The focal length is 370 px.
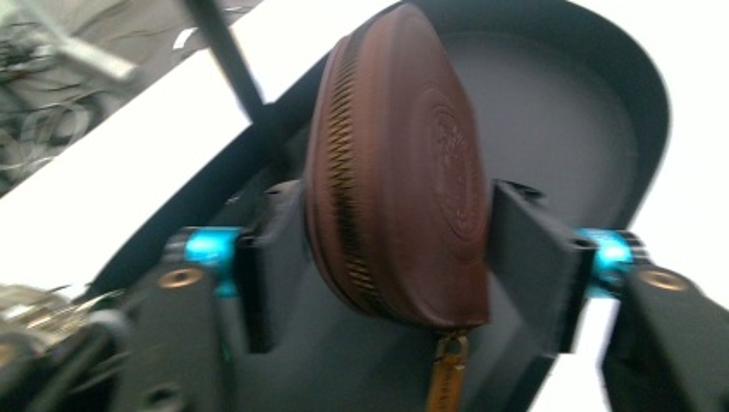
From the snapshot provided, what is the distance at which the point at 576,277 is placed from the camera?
2.87 inches

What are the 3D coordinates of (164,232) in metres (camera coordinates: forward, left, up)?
(0.165, 0.089, -0.012)

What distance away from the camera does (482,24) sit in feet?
0.696

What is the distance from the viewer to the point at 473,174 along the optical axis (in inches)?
4.85

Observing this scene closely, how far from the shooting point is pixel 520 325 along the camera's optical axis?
146 mm

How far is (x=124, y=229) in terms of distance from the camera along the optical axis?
7.90 inches

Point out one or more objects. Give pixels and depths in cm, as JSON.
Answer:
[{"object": "brass zip", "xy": [343, 162], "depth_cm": 8.6}]

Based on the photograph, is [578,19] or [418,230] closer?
[418,230]

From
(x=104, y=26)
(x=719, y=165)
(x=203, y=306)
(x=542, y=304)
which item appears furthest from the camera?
(x=104, y=26)

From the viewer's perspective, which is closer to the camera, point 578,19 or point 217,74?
point 578,19

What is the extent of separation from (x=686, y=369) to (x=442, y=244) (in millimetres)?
55

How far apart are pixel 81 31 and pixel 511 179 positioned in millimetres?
1821

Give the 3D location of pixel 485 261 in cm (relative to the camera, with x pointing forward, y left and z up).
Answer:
(12.1, -3.9, -1.8)

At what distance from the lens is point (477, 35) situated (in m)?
0.216

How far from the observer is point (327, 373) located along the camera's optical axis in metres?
0.148

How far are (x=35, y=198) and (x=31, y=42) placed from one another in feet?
5.334

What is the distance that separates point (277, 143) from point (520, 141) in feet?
0.393

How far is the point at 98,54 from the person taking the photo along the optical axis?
1.228 meters
